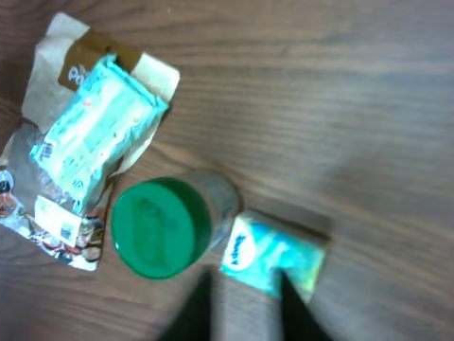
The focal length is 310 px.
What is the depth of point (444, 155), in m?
0.216
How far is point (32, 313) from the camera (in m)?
0.367
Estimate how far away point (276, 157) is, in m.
0.254
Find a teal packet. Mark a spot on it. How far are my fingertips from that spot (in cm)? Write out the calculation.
Where the fingertips would meet: at (254, 282), depth ≈ 9.5 cm
Teal packet: at (271, 245), depth ≈ 23.3 cm
Ahead = object depth − fingertip depth = 23.3 − 9.5 = 13.8 cm
Right of the fingertips ≈ 1.3 cm
Down from the fingertips ≈ 2.3 cm
Total distance = √(ahead² + right² + down²) = √(13.8² + 1.3² + 2.3²) = 14.1 cm
